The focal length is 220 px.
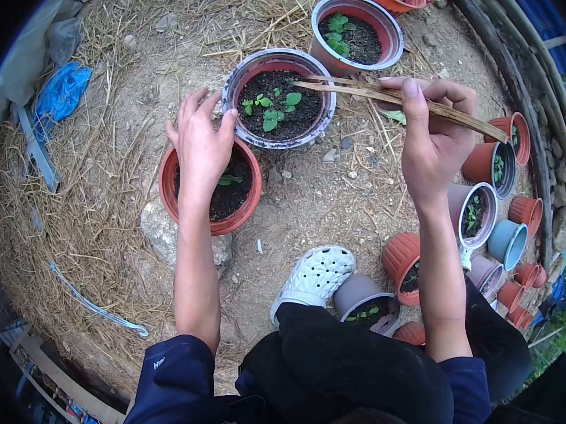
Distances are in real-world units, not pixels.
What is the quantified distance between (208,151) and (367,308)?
1.635 ft

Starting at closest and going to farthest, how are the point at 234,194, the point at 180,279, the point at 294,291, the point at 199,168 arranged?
the point at 199,168 → the point at 180,279 → the point at 234,194 → the point at 294,291

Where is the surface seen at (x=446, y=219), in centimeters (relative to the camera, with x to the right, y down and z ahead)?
(19.0, 0.7, 20.3)

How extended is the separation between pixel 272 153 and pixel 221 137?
216 millimetres

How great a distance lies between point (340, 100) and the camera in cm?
43.3

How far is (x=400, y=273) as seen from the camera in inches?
16.95

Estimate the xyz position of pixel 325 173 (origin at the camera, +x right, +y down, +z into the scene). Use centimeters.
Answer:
(9.5, -8.9, 48.7)

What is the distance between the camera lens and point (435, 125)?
6.23 inches

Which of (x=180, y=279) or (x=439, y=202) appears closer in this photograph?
(x=439, y=202)

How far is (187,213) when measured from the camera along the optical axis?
0.824ft

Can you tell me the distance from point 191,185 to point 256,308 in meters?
0.457

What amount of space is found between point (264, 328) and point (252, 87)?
2.054 feet

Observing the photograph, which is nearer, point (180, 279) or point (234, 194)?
point (180, 279)

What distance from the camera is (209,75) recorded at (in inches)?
15.96

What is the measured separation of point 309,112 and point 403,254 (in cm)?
37.1

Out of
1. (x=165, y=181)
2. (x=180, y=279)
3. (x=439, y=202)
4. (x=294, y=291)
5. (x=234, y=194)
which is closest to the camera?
(x=439, y=202)

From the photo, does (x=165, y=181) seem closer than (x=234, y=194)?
Yes

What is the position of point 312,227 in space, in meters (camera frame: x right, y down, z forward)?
(0.070, 0.037, 0.524)

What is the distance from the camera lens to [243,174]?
0.374 m

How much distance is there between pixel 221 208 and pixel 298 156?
0.204 meters

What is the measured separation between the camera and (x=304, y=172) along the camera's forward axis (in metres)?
0.488

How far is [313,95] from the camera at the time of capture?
0.342 meters

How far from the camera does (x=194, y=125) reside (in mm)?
243
